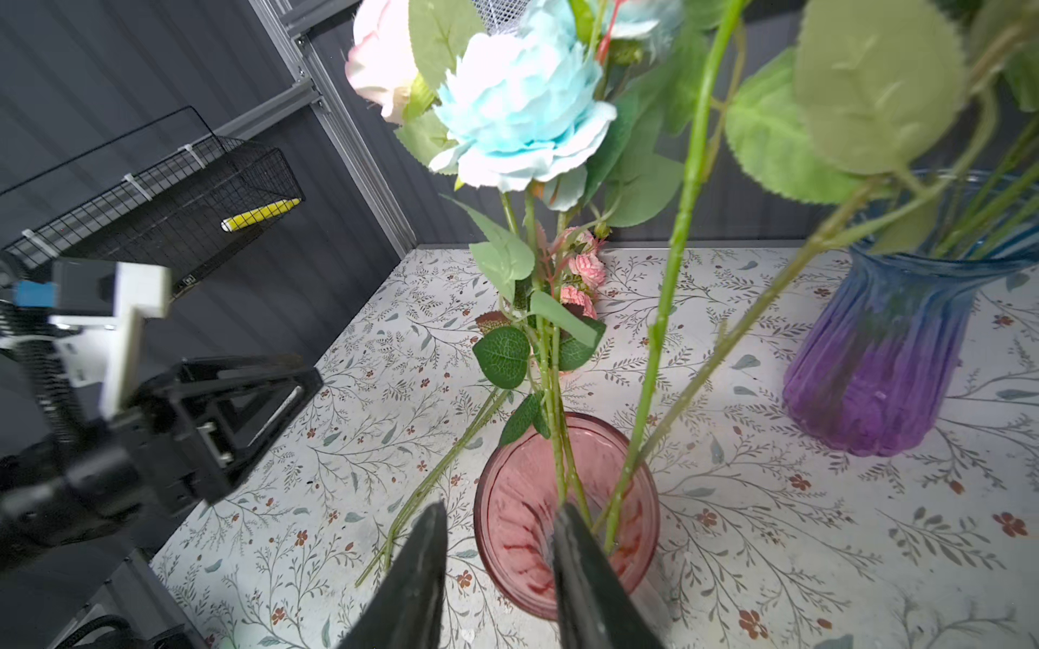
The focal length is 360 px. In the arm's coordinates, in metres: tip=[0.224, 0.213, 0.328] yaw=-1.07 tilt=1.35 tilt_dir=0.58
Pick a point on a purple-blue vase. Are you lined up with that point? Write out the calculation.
Purple-blue vase: pixel (878, 357)
Where the gripper would land if it went straight down: below the image
Offset right in the image ≈ 0.245 m
Offset up in the image ≈ 0.151 m
Image right, in the arm's axes = (cos(yaw), sin(yaw)) = (cos(-1.07), sin(-1.07)) = (0.480, -0.877)
Image up, in the arm's axes = (-sin(yaw), cos(yaw)) = (0.877, 0.480)
Move = offset right × image right + offset up × image up = 0.245 × (0.480, -0.877) + 0.151 × (0.877, 0.480) = (0.250, -0.142) m
New position = tip + move = (0.224, 0.213) + (0.250, -0.142) = (0.474, 0.071) m
Distance to move = √(0.250² + (-0.142)²) = 0.288 m
Lined up (within 0.02 m)? 0.288 ≥ 0.02, so no
